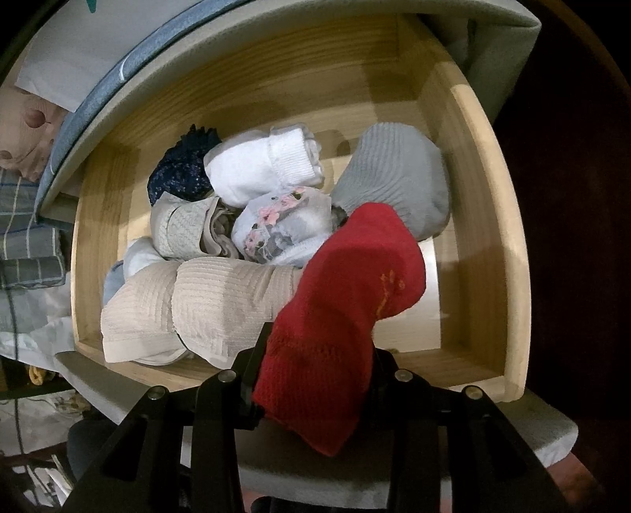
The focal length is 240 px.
Where along the depth axis is the white roll at (256, 170), counting from the camera?
5.8in
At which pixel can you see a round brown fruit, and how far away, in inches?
not in the image
Where in the image do you see a beige ribbed roll, and how far from the camera (in inches)?
(189, 308), 4.7in
So how far away from us is the spot at (418, 283) in this picture?
4.4in
Where in the image do you see the wooden drawer, and how far from the camera (in inches)?
(509, 253), 3.2in
